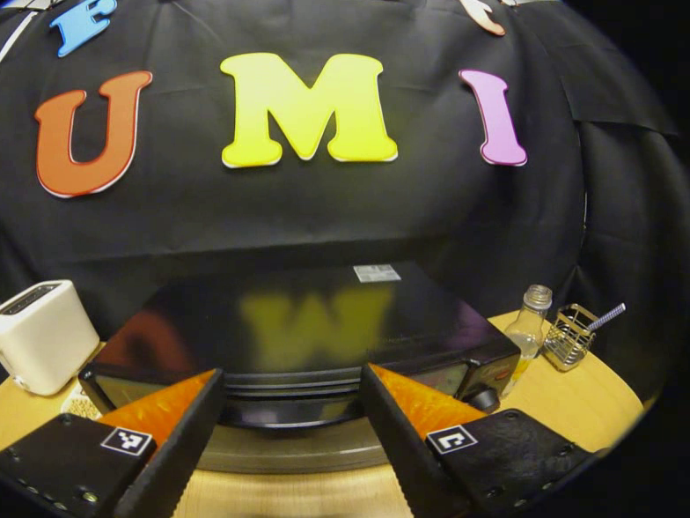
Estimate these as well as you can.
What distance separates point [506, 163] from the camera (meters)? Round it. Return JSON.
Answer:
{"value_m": 0.55}
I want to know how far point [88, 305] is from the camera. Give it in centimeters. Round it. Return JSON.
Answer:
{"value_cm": 37}
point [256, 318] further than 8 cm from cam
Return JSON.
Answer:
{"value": true}
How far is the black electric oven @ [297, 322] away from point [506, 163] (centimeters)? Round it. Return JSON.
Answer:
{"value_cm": 62}
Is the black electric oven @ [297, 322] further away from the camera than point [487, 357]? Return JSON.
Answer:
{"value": true}
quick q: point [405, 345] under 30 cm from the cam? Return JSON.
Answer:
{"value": true}
